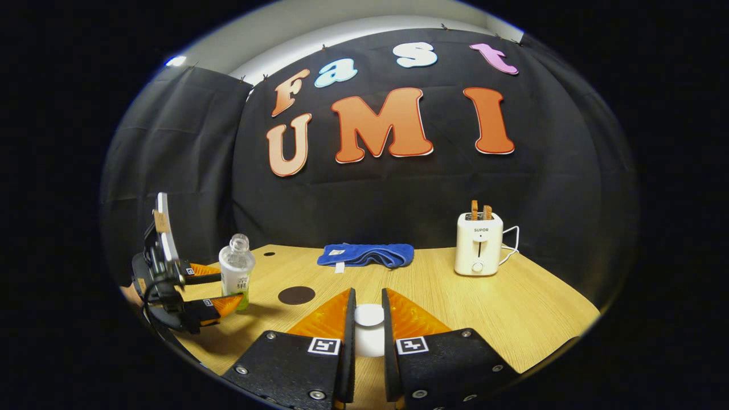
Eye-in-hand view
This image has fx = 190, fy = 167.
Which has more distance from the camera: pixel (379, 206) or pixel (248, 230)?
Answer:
Pixel (248, 230).
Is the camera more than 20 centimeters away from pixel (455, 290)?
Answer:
Yes.
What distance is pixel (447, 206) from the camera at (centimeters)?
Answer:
Approx. 53.4 centimeters.
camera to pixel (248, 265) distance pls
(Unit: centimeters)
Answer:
Approx. 22.2 centimeters.
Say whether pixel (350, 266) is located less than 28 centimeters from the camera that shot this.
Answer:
No.
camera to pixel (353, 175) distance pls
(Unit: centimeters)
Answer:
Approx. 61.5 centimeters.
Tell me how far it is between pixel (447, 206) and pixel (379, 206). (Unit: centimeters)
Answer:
Approx. 22.7 centimeters.
